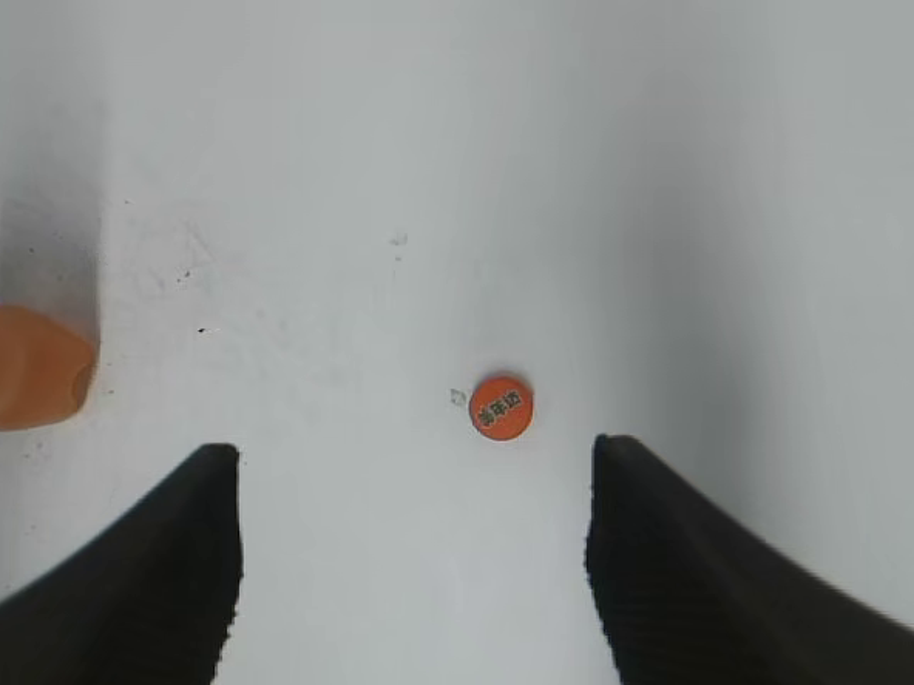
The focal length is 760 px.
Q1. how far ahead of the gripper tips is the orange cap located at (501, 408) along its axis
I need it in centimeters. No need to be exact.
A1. 20 centimeters along the approach axis.

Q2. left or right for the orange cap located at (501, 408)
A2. Should be right.

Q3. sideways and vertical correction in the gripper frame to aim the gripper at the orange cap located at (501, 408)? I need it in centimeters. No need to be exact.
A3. It's 4 centimeters right and 9 centimeters down in the gripper's frame.

